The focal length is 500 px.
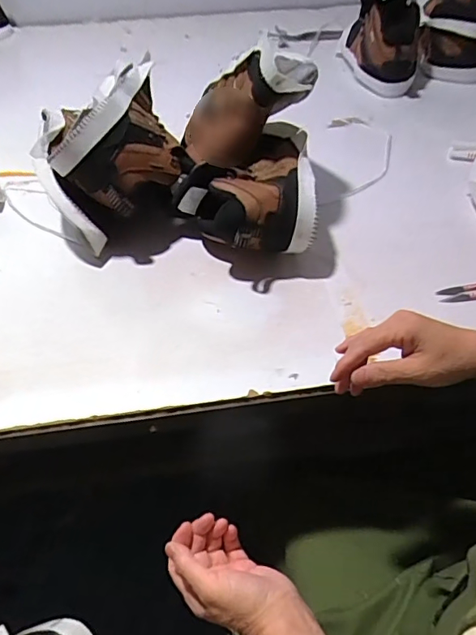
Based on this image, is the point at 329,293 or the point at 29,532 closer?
the point at 329,293

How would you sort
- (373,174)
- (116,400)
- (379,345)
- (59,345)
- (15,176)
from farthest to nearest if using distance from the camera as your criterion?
1. (373,174)
2. (15,176)
3. (59,345)
4. (116,400)
5. (379,345)

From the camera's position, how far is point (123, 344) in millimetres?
557

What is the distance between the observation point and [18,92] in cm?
121.8

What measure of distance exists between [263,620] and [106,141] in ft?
1.66

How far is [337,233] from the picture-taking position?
2.273 feet

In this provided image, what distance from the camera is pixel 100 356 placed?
0.54m

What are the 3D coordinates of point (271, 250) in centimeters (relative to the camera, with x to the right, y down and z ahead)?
(4.1, -8.1, 62.6)

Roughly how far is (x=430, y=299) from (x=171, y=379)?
31.8cm

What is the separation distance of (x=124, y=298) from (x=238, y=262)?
0.15 m

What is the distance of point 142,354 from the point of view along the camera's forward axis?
0.54 m

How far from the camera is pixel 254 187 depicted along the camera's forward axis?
1.957 feet

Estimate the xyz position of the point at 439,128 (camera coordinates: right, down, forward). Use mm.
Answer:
(387, -361, 988)

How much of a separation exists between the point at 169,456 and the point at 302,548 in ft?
0.65

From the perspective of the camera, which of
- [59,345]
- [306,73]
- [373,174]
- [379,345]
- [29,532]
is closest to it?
[379,345]

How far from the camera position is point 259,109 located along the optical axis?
645 mm

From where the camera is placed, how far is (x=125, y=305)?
0.60 meters

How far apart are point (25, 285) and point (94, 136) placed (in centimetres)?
20.4

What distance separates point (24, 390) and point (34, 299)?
0.476ft

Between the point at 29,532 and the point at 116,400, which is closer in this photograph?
the point at 116,400

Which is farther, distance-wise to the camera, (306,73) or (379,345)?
(306,73)

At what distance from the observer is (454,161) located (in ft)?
2.69

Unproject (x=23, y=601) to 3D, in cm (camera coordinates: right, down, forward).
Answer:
(-32.8, 43.3, 74.7)
